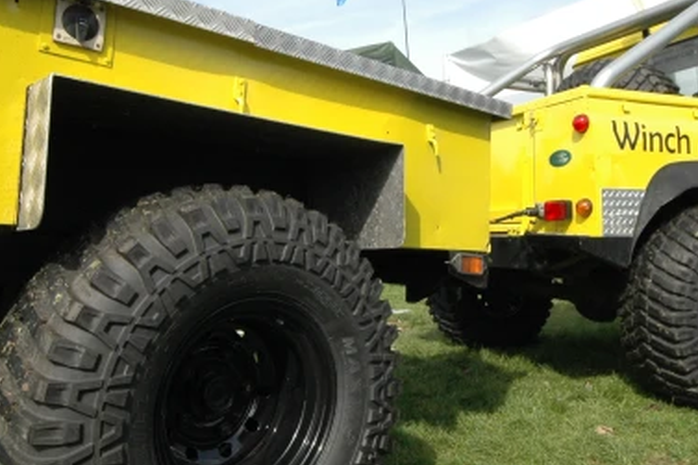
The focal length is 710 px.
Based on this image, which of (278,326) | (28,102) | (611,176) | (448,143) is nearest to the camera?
(28,102)

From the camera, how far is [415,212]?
2594mm

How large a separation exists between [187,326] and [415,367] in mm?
3144

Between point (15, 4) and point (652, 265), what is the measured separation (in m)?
3.13

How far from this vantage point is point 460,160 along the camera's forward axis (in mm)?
2750

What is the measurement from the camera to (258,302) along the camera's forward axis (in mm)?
1957

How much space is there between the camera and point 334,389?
2121 mm

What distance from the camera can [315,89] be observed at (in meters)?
2.24

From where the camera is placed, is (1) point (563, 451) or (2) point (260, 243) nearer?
(2) point (260, 243)

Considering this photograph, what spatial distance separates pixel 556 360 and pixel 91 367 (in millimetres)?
3980

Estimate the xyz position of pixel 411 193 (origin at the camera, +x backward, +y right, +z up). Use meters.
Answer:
(-2.57, 0.23, 0.14)

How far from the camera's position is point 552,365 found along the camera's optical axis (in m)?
4.85

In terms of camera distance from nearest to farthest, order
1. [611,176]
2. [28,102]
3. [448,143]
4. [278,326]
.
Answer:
[28,102] < [278,326] < [448,143] < [611,176]

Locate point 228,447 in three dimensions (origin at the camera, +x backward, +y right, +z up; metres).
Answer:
(-2.15, -0.35, -0.62)

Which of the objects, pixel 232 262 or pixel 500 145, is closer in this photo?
pixel 232 262

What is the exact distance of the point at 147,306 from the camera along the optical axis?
170 centimetres

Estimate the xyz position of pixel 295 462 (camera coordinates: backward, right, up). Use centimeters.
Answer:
(-210, -15, -66)

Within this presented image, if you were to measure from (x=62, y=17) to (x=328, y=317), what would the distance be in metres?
1.06

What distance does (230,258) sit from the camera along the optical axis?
184 centimetres

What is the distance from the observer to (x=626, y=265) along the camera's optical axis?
3611 millimetres

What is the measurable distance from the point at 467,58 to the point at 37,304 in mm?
8715

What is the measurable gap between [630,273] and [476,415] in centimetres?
112
